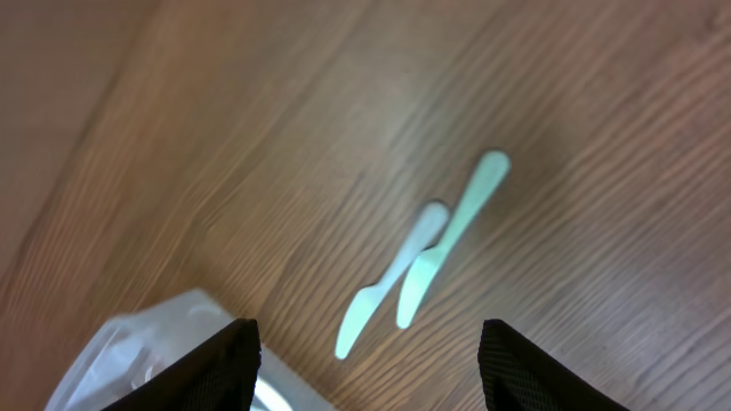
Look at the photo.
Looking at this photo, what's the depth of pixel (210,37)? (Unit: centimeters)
Around 34.4 centimeters
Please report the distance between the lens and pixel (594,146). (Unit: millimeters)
Around 285 millimeters
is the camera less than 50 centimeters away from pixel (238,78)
Yes
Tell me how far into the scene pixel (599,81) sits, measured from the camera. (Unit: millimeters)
Around 278 millimeters
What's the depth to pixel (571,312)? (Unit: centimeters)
Around 30.6 centimeters
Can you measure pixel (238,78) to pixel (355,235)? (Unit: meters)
Around 0.182 meters
